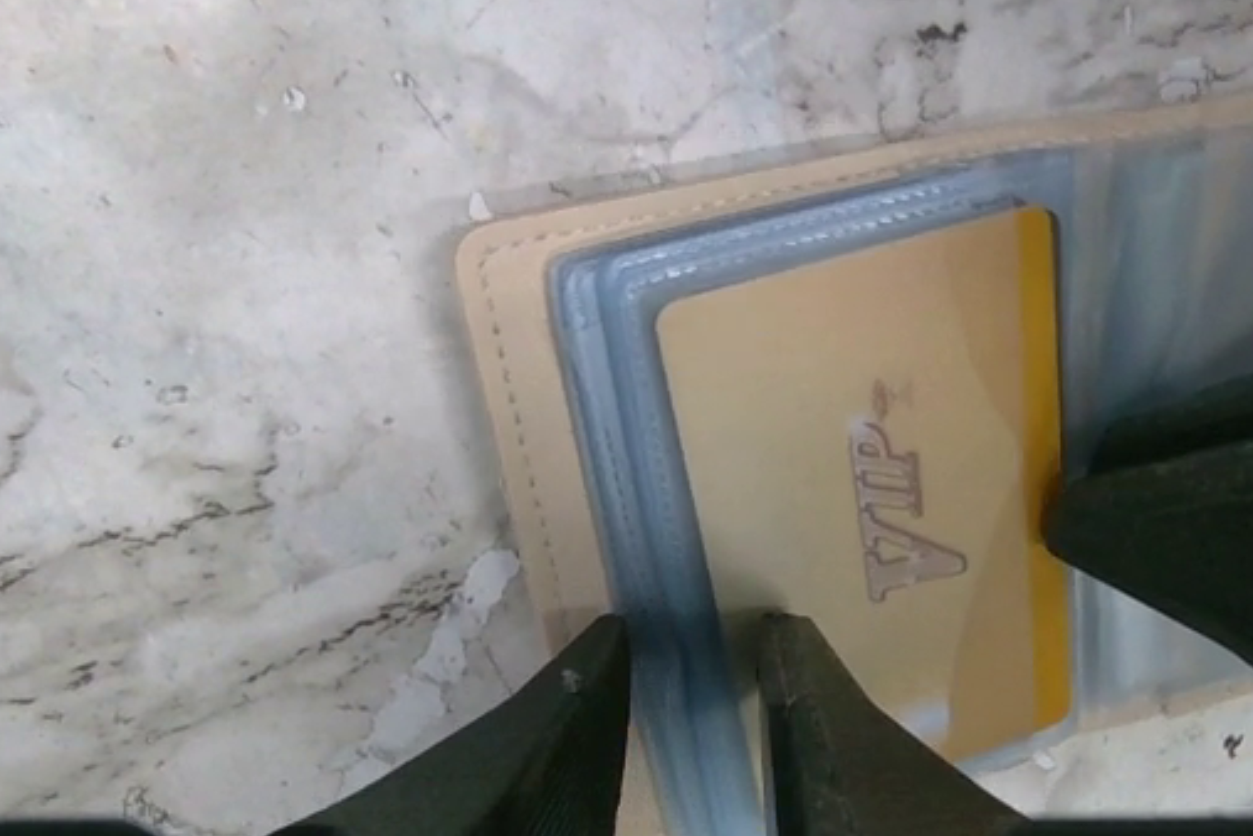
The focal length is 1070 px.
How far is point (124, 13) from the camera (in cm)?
11.4
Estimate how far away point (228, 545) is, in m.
0.14
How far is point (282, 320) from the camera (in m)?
0.13
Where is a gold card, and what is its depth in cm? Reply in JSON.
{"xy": [856, 367], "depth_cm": 14.7}
